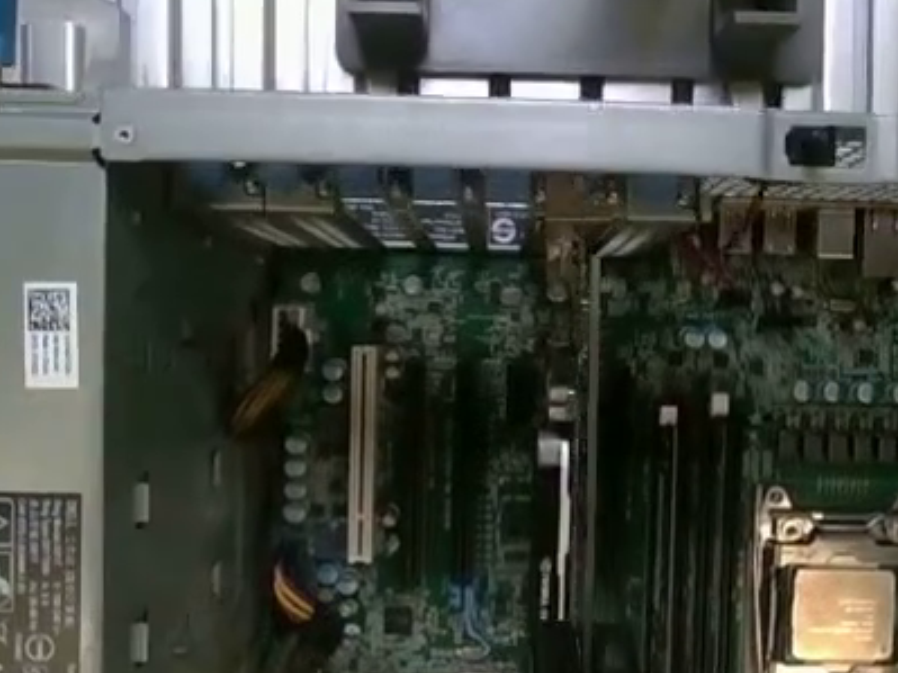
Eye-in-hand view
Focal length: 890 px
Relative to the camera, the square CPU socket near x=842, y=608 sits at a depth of 36 cm.
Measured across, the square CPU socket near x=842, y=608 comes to 4 cm.
